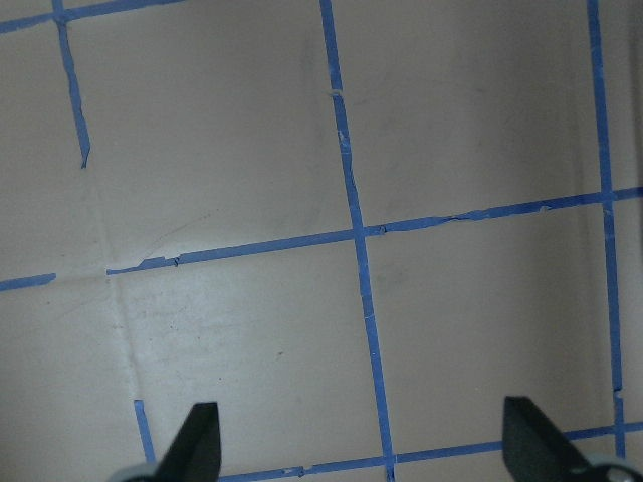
**Question:** How far is the surface at (x=123, y=298) from where the picture was taken?
[a] 940 millimeters
[b] 466 millimeters
**Answer:** b

**Question:** How far does the camera sit from the surface at (x=35, y=48)?
[a] 708 millimeters
[b] 1161 millimeters
[c] 432 millimeters
[d] 264 millimeters
**Answer:** c

**Question:** how far away is the surface at (x=520, y=83) from the camera in this shot
[a] 259 millimeters
[b] 715 millimeters
[c] 431 millimeters
**Answer:** c

**Question:** The surface at (x=490, y=81) is how far from the camera?
[a] 742 millimeters
[b] 250 millimeters
[c] 431 millimeters
**Answer:** c

**Question:** is the surface at (x=537, y=103) closer than 200 millimeters to the camera
[a] No
[b] Yes
**Answer:** a

**Question:** how far is the surface at (x=55, y=58) from the surface at (x=123, y=298) in real life
[a] 148 millimeters
[b] 235 millimeters
**Answer:** b

**Question:** How far would I have to move to get from the surface at (x=490, y=81) to the surface at (x=537, y=103) in a straight line?
[a] 98 millimeters
[b] 24 millimeters
[c] 199 millimeters
[d] 48 millimeters
**Answer:** d

